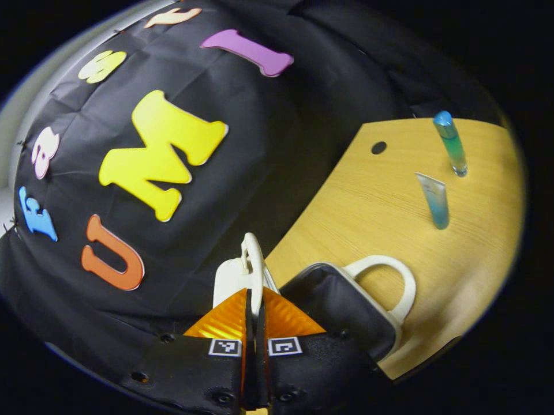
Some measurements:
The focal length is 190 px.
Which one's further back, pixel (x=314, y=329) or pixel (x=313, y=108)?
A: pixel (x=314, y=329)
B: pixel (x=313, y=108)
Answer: B
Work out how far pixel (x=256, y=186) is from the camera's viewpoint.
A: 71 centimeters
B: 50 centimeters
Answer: B
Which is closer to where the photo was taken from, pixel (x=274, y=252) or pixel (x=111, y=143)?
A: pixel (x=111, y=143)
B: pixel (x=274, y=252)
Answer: A
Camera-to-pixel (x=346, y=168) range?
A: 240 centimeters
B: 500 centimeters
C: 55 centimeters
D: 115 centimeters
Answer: C
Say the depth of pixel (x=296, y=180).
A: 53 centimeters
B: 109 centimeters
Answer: A
